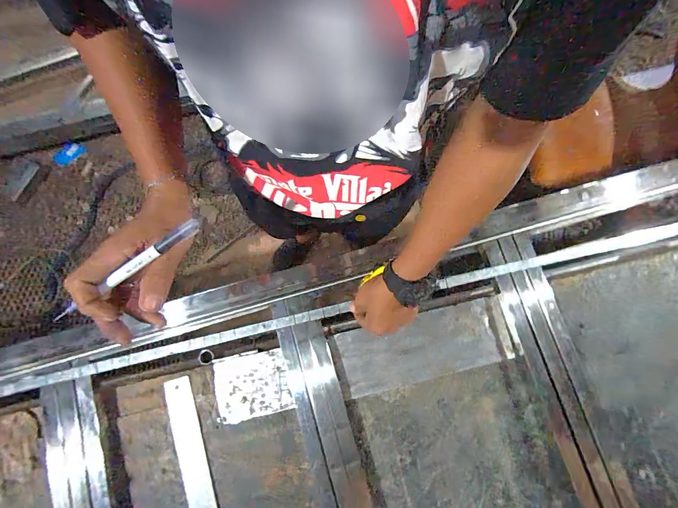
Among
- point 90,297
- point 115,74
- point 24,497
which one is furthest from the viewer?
point 24,497

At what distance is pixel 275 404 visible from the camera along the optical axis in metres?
0.558

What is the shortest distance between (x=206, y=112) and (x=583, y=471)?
725 millimetres

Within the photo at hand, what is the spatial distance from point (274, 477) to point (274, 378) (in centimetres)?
15.7

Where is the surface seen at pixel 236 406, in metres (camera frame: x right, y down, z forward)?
(-0.174, 0.257, 0.558)

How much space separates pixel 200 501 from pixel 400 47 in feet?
2.196

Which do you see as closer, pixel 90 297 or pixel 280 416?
pixel 90 297

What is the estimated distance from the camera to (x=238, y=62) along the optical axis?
23.8cm

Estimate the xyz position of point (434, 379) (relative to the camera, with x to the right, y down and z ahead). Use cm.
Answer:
(16.4, 21.7, 56.9)

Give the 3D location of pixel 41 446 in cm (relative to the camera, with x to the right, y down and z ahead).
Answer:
(-49.1, 31.7, 54.3)

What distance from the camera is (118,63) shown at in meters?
0.331

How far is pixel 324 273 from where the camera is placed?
546mm

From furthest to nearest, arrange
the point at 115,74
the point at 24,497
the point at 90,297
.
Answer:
the point at 24,497
the point at 115,74
the point at 90,297

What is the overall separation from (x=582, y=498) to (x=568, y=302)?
0.309m

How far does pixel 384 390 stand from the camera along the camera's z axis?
0.563m

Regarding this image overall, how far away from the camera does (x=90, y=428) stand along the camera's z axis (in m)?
0.525

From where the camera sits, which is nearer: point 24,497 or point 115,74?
point 115,74

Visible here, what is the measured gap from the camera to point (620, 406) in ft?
1.816

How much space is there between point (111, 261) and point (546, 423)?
0.663 meters

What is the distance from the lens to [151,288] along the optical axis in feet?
1.001

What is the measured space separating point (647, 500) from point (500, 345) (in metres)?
0.324

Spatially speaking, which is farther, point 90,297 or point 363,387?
point 363,387

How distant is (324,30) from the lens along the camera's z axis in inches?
8.44
